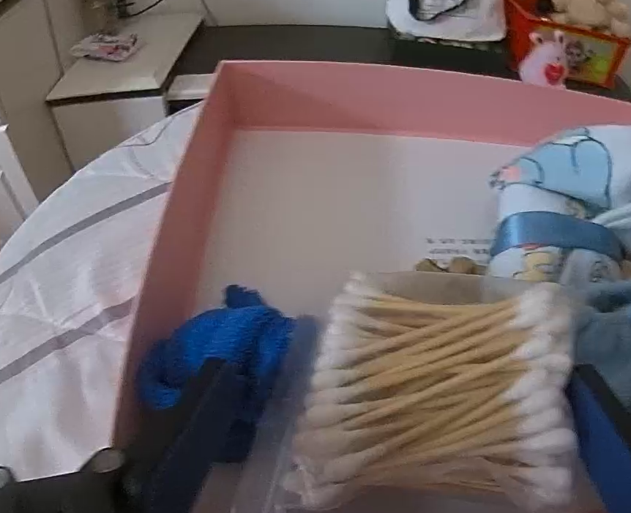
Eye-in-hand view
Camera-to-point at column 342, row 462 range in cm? about 10.3cm
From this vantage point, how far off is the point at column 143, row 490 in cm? about 7.0cm
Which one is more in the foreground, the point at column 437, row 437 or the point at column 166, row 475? the point at column 166, row 475
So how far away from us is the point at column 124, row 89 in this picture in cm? about 114.0cm
